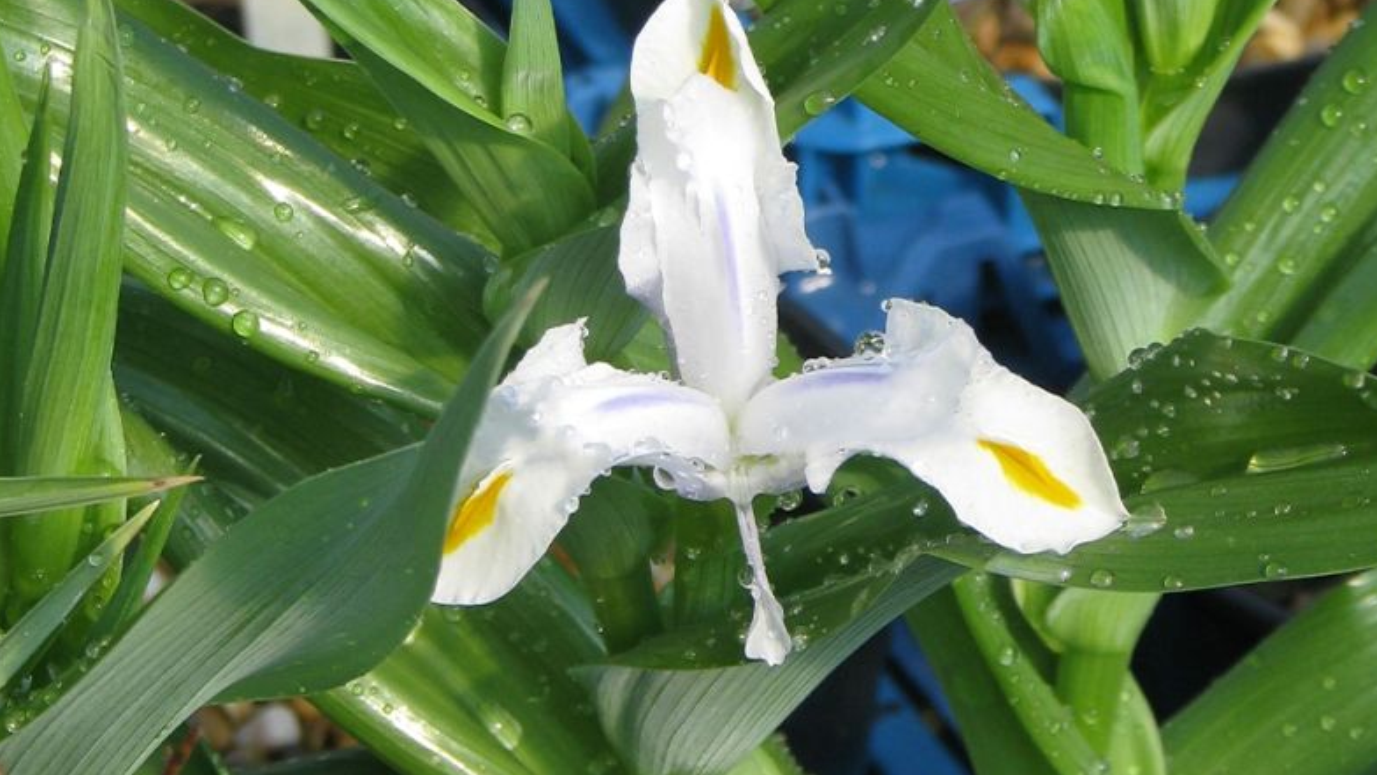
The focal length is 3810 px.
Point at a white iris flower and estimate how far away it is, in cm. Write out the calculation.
Location: (729, 359)
Edges: (561, 327), (1117, 522)
Apparent size = sqrt((1117 - 561)^2 + (522 - 327)^2) = 589 px
True size ≈ 5.7 cm
Depth = focal length * true size / apparent size = 3810 * 5.7 / 589 = 36.9 cm
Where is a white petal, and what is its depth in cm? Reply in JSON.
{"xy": [708, 194], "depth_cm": 37.2}
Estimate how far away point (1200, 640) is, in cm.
63.4
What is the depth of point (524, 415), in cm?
36.5
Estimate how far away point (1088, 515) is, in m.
0.37
